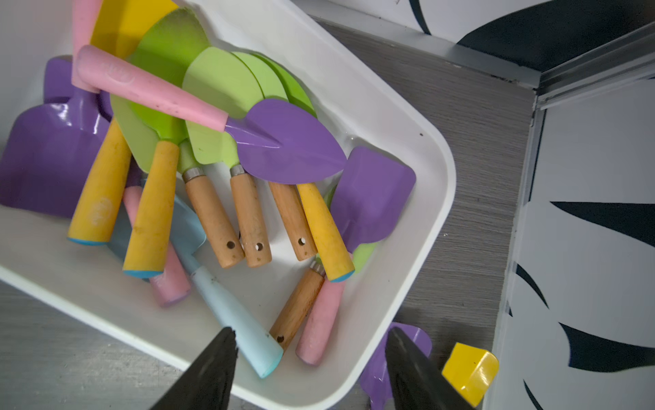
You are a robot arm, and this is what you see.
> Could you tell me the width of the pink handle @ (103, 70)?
2.3 centimetres
